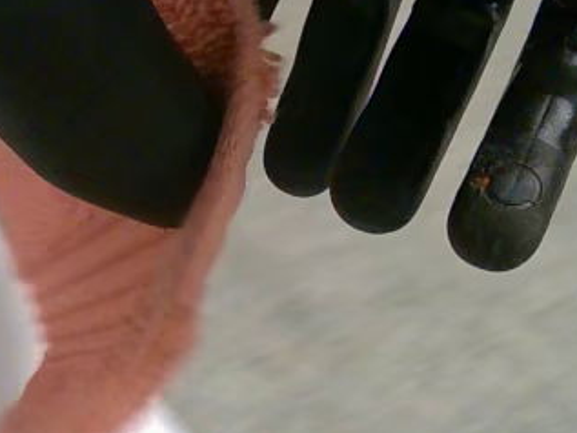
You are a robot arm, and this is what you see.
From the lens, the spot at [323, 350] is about 661 mm away.
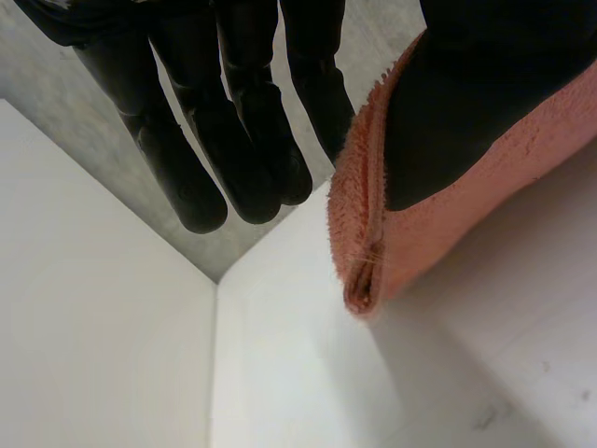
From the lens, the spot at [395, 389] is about 285 mm away.
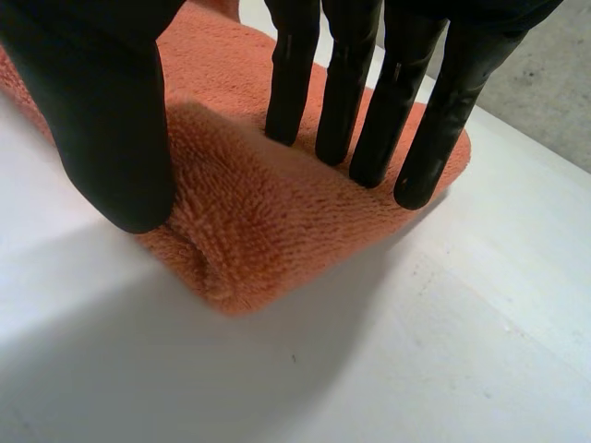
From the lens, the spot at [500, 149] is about 489 mm away.
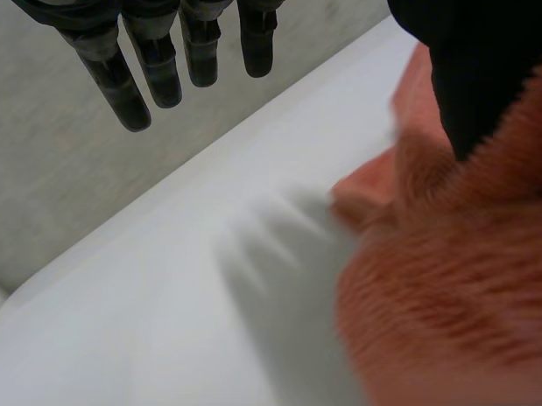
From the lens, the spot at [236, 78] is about 624 mm away.
